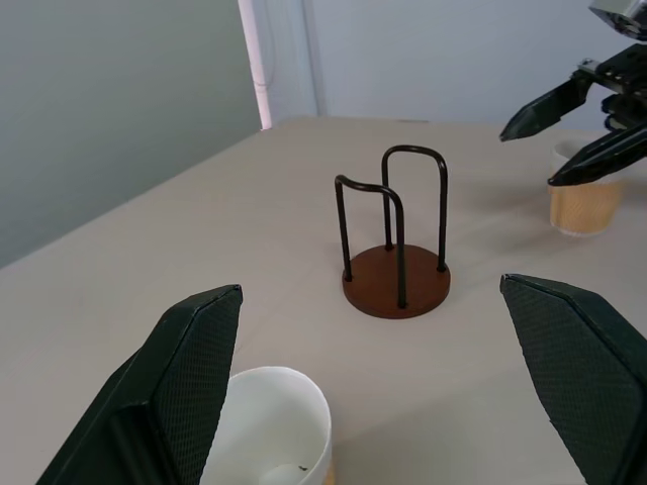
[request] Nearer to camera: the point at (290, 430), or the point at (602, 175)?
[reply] point at (290, 430)
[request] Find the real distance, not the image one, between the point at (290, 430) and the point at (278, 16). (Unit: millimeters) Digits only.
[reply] 885
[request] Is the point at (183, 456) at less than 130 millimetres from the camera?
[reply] yep
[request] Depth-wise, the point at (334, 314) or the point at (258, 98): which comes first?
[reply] point at (334, 314)
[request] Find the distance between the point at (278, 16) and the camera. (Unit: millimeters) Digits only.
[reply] 858
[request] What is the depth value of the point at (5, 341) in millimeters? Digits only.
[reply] 367
